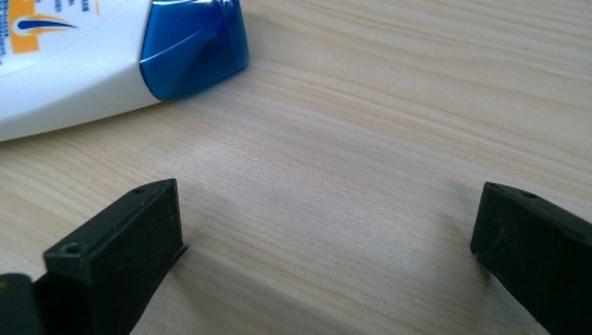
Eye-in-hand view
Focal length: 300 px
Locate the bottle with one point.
(76, 63)
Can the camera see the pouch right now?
No.
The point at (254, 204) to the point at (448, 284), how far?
Somewhere around 0.065 m.
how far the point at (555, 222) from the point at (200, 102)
0.116 m
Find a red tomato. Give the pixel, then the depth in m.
I can't answer that: there isn't a red tomato in the photo.
